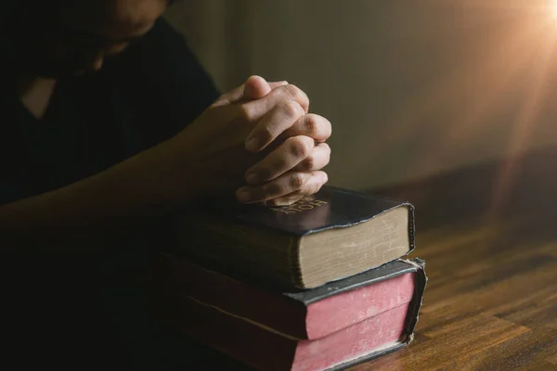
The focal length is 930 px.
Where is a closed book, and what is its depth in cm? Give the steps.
Pixel: (298, 236)
Endpoints: (168, 244), (413, 233)
Span in pixels = sqrt((413 - 168)^2 + (244 - 233)^2) = 245 px
True span ≈ 18.0 cm
Distance from the camera = focal length * true span / span in pixels = 930 * 18.0 / 245 = 68.3 cm
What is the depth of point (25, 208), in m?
0.755
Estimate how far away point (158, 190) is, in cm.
74.0
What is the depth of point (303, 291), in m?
0.647
